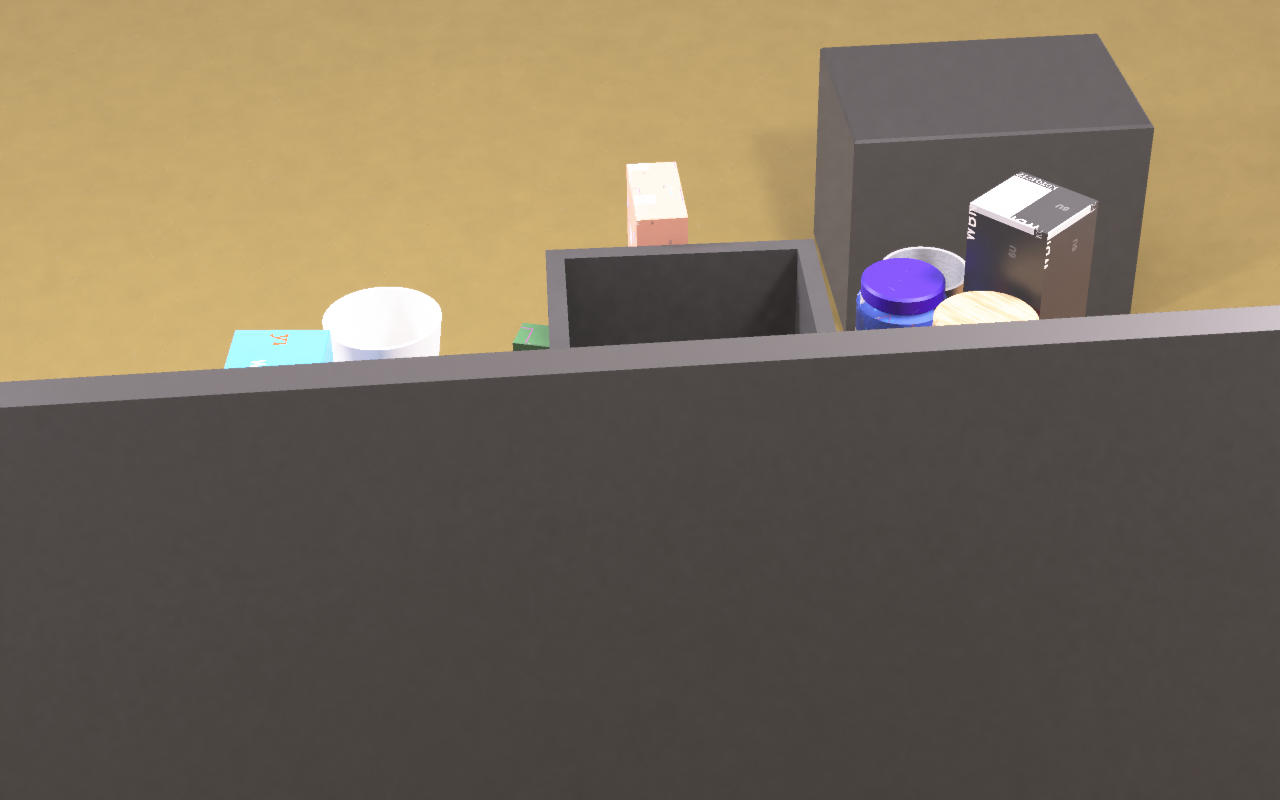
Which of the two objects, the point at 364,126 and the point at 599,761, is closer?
the point at 599,761

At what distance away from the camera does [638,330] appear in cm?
169.7

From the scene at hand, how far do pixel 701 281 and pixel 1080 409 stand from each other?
2.275 ft

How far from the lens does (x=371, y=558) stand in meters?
1.02

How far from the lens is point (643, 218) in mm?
1664

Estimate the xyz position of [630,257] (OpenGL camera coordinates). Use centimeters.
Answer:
(-0.7, 10.5, -166.1)

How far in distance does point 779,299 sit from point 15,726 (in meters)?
0.78

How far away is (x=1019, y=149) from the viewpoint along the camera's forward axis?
3.17m

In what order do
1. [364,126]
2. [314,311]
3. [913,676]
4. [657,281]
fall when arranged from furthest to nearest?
[364,126] > [314,311] > [657,281] > [913,676]

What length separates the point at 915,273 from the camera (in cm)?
172.2

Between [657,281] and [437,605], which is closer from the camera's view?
[437,605]

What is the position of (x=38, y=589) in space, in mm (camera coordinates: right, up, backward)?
(-270, -85, -1010)

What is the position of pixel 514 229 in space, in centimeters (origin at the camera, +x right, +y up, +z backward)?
(-20.1, 27.3, -360.3)

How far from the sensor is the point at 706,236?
3577 mm

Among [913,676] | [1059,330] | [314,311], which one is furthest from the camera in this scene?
[314,311]

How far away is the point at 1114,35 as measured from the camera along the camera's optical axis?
4.17 metres

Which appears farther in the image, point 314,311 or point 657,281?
point 314,311

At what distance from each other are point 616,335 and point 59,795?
712 millimetres

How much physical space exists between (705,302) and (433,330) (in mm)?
205

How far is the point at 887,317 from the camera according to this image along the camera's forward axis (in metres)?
1.70

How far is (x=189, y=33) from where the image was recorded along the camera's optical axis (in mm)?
4226

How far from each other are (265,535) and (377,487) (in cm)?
5.6

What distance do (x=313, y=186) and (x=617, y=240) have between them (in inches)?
21.23
